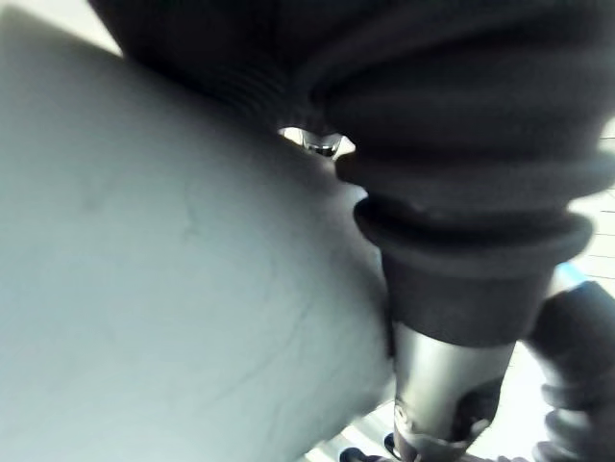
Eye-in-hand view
Judging from the image, how far is the cup seen at (174, 290) from the surface at (378, 398)? About 6.9cm apart.
From this vantage point, how far off is the cup seen at (174, 290)? It's about 5.3cm away.
As seen in the photo, which lies farther from the camera: the surface at (109, 118) or the surface at (378, 398)? The surface at (378, 398) is further.
What's the depth to the surface at (486, 413)? Looks like 7.8cm.
